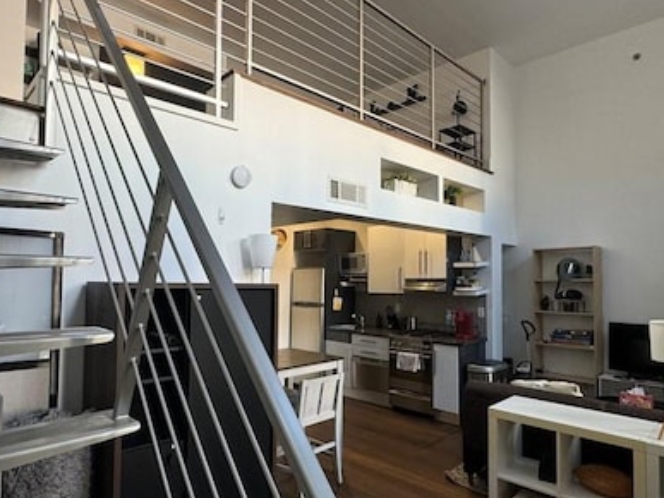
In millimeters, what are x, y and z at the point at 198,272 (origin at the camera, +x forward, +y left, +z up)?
(2594, 780, -140)

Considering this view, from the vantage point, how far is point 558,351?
17.0ft

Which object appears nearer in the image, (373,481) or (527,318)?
(373,481)

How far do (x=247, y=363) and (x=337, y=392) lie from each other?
2.71m

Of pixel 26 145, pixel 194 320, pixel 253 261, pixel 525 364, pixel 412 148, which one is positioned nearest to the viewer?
pixel 26 145

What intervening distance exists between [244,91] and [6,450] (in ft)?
8.07

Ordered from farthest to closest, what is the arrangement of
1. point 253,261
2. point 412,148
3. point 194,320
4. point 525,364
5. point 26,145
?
point 525,364
point 412,148
point 253,261
point 194,320
point 26,145

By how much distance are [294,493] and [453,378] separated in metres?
2.25

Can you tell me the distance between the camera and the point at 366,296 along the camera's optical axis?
21.2 feet

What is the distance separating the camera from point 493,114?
5.57m

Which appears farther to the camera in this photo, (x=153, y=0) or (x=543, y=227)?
(x=543, y=227)

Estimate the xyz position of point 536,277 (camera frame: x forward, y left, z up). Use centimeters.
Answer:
(541, -250, -36)

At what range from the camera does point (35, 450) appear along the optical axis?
903 mm

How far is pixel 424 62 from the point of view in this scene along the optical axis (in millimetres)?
5786

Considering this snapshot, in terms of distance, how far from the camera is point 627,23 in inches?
194

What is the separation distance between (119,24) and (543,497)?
17.3ft

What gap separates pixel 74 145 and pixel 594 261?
5.03m

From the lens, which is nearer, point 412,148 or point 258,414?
point 258,414

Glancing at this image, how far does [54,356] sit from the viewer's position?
6.71 ft

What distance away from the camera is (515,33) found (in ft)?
17.0

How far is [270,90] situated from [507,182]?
3820 millimetres

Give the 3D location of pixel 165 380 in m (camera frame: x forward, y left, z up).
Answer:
(2.05, 0.77, -0.61)

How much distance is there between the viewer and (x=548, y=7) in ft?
15.3
